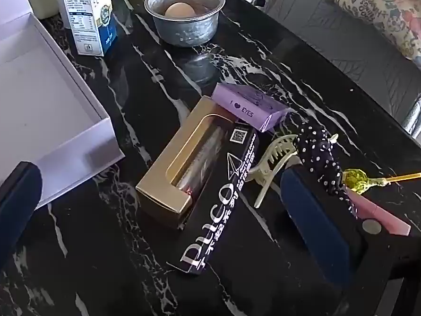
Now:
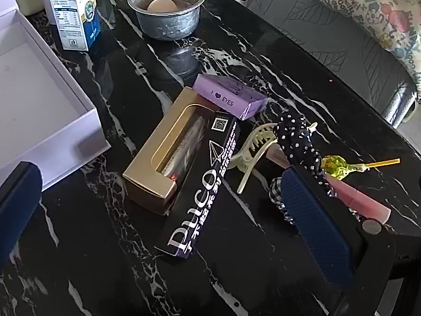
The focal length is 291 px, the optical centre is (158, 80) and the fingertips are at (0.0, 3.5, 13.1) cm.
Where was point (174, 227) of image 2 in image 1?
[187, 243]
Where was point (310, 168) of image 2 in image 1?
[331, 183]
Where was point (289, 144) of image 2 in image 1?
[310, 157]
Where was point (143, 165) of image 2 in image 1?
[157, 178]
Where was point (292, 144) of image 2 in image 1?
[313, 157]
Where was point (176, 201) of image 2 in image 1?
[191, 215]
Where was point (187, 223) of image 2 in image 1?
[201, 239]
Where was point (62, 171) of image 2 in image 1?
[73, 180]
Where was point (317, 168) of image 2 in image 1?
[338, 183]
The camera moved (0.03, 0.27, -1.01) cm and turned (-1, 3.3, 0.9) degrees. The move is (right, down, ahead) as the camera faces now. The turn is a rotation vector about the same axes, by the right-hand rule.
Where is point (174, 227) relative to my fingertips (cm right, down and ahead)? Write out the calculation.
Same point in image 1: (187, 243)
Lens distortion: too large to triangulate
Depth ≈ 18.7 cm
Right of the camera ≈ 1.1 cm
Down from the camera ≈ 10.4 cm
From the fingertips = (right, down, depth) - fingertips = (1.1, 10.4, 18.7) - (0.0, 3.5, 13.1) = (1.1, 6.9, 5.6) cm
Between the fingers? no
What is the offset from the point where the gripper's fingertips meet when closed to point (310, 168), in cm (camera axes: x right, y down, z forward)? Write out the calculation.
Same point in image 1: (331, 183)
Lens distortion: too large to triangulate
Depth ≈ 19.5 cm
Right of the camera ≈ 11.7 cm
Down from the camera ≈ 6.8 cm
From the fingertips = (right, down, depth) - fingertips = (11.7, 6.8, 19.5) - (0.0, 3.5, 13.1) = (11.7, 3.3, 6.4) cm
Between the fingers? no
